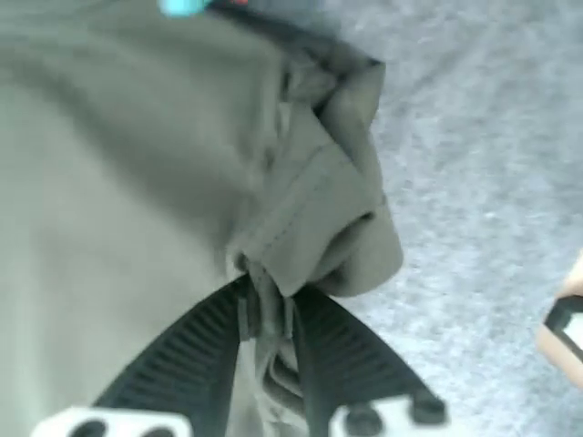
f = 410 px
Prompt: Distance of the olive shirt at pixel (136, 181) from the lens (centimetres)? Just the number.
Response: 13

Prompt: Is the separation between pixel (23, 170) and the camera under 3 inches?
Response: No

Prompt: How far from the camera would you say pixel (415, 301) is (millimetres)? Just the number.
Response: 161

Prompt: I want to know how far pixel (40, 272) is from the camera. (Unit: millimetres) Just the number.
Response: 147

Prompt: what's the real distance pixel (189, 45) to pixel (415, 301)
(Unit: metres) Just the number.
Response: 0.12

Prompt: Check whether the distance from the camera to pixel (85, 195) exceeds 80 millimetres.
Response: Yes

